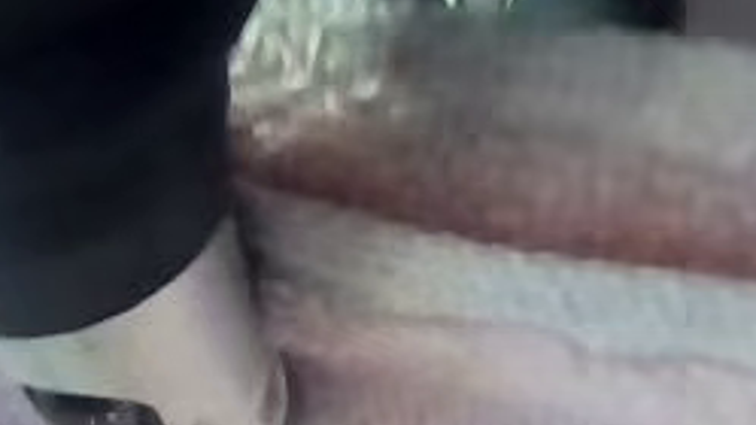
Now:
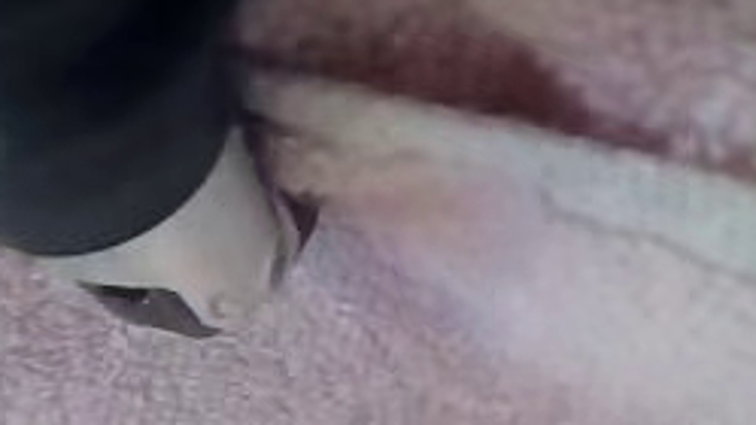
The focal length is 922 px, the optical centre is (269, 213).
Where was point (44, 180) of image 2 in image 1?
on the gripper
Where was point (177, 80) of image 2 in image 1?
on the gripper
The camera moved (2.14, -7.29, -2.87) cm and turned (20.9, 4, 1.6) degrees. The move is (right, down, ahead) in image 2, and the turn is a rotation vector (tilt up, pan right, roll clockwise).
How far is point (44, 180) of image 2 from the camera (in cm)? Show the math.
Match in image 1: it moves with the camera, so can't triangulate
Estimated depth ≈ 8.9 cm
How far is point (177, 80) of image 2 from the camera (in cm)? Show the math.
Match in image 1: it moves with the camera, so can't triangulate
Estimated depth ≈ 8.5 cm
